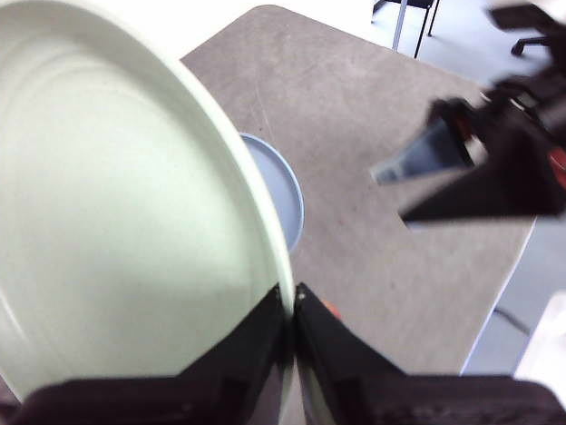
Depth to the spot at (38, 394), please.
56 mm
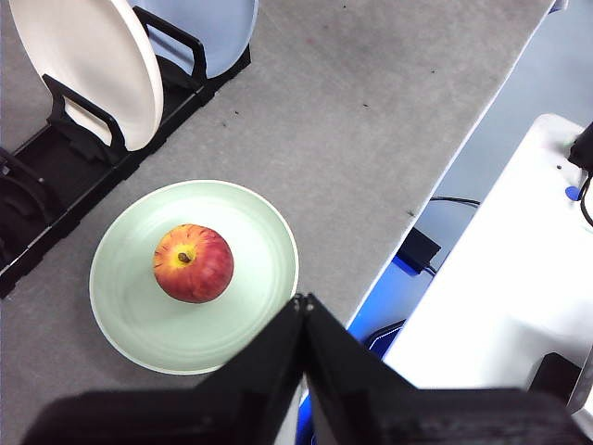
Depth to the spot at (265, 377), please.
82 mm
